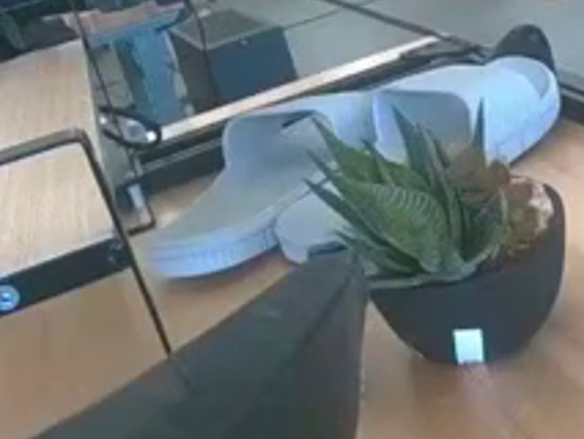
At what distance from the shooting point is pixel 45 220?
31.1cm

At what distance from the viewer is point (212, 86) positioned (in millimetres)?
2615

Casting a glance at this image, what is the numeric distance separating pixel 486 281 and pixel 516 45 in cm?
44.9

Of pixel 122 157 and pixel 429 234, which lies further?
pixel 122 157

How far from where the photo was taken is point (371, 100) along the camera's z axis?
0.67 m

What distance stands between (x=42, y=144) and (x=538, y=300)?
22.0cm

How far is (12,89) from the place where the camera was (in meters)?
0.54

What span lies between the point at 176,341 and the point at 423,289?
19.3cm

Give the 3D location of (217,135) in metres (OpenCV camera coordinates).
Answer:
(-0.063, -0.076, 0.834)

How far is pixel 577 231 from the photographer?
49.9 cm

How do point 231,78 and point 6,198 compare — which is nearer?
point 6,198

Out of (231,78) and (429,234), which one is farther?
(231,78)

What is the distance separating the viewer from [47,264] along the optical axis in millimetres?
278

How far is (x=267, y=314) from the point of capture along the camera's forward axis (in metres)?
0.09

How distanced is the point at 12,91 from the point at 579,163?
1.133ft

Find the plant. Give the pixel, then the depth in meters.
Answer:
[434,220], 0.373 meters

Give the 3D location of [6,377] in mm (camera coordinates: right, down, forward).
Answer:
(-156, 87, 558)

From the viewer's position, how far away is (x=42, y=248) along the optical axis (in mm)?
290
